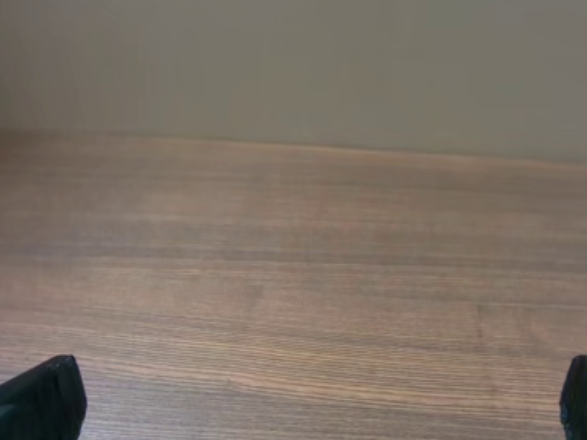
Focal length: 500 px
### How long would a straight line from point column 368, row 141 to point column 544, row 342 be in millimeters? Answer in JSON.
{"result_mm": 352}

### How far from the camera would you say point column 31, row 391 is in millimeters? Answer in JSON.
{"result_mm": 82}

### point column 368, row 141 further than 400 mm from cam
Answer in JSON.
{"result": true}

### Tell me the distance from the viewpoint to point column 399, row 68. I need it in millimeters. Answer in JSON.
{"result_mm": 569}

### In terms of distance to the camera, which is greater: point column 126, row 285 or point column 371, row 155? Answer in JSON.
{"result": "point column 371, row 155"}

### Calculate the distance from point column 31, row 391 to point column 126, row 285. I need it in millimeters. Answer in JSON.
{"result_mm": 331}

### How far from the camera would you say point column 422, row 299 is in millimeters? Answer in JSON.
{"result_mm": 378}

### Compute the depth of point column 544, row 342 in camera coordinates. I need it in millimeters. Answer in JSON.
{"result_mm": 337}

